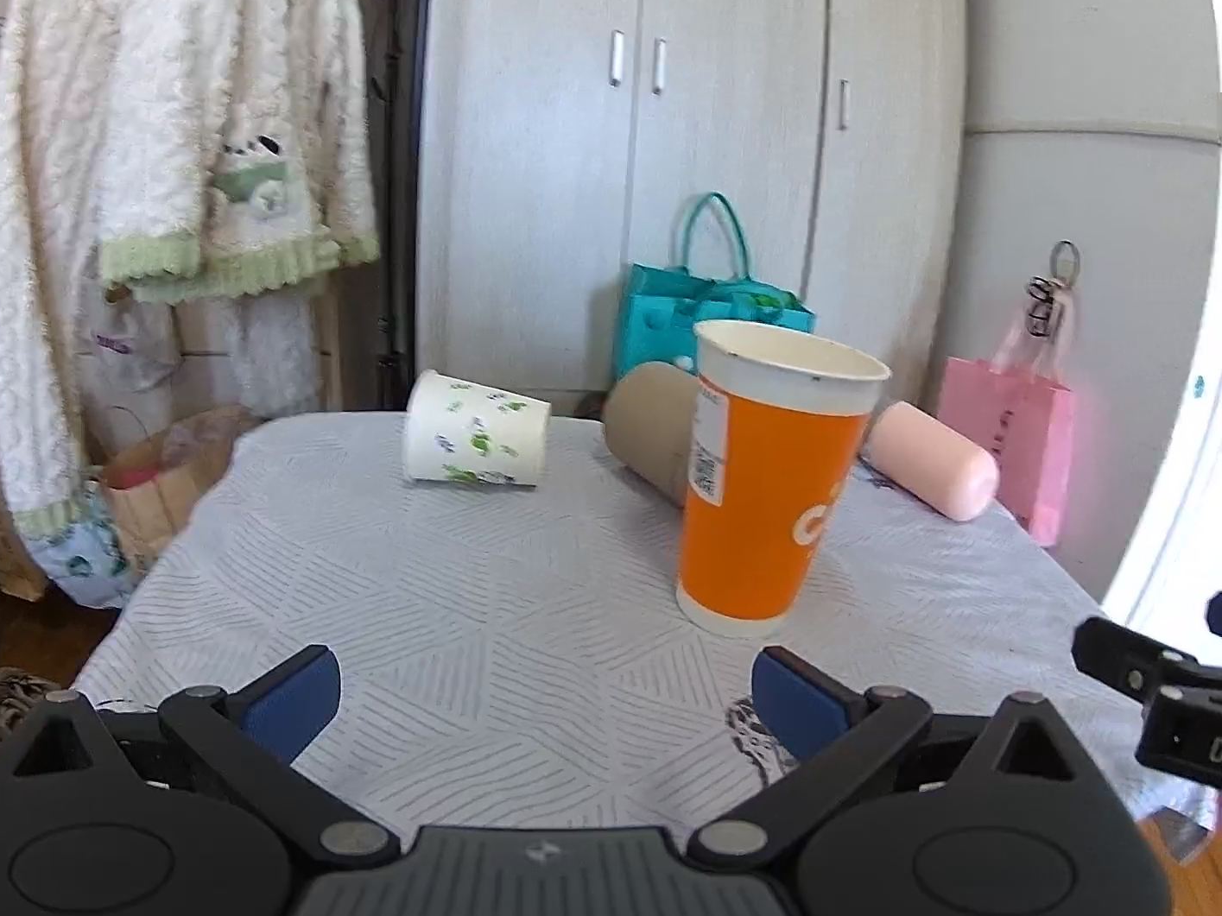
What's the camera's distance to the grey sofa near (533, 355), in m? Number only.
not visible

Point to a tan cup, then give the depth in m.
(648, 439), 0.395 m

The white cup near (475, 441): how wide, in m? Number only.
0.060

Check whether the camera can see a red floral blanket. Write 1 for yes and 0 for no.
0

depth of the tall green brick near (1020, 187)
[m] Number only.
tall green brick not visible

